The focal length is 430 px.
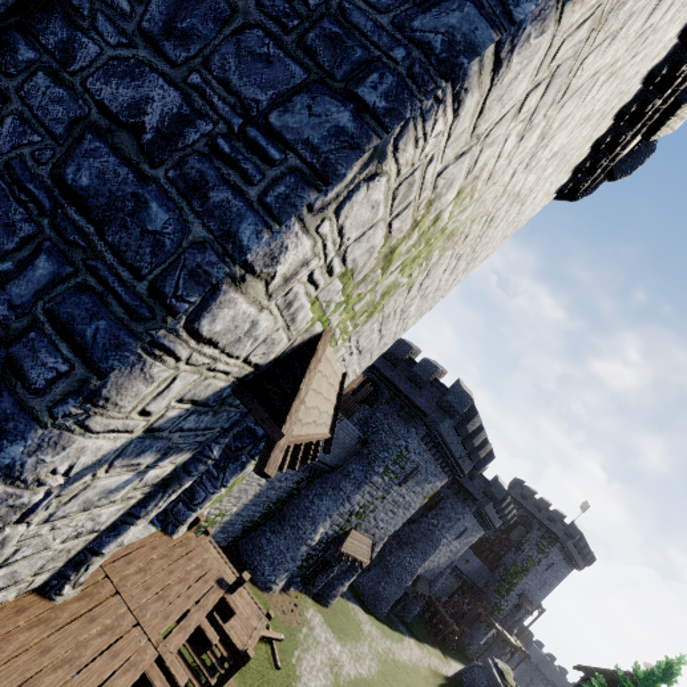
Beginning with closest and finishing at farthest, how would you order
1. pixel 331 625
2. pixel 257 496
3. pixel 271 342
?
pixel 271 342 → pixel 257 496 → pixel 331 625

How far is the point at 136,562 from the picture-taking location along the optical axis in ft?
23.8

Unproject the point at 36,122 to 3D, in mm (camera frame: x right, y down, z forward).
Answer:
(-2416, -1735, 3253)

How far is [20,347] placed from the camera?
2881 millimetres

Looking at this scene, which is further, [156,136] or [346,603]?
[346,603]

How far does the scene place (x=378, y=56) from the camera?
318 cm

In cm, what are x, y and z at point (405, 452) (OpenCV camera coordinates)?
(393, 691, 2716)

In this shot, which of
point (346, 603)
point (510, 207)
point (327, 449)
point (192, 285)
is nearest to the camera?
point (192, 285)

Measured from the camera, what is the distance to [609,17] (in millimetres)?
4346

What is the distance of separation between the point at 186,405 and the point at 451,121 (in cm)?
349

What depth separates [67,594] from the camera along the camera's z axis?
5537 mm

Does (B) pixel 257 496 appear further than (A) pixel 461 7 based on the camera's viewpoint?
Yes

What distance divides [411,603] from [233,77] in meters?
53.5

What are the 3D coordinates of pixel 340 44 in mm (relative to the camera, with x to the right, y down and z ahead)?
(-24, -2268, 3222)

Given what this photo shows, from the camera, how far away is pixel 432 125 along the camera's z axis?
340cm

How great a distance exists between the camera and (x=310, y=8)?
10.9 ft

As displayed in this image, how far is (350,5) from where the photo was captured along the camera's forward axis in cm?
329

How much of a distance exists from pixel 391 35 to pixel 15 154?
3.03m

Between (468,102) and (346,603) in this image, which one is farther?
(346,603)

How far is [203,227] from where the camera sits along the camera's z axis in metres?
2.98

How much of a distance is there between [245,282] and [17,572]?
13.3 ft

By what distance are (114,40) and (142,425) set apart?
321cm

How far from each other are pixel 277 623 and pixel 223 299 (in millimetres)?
26096
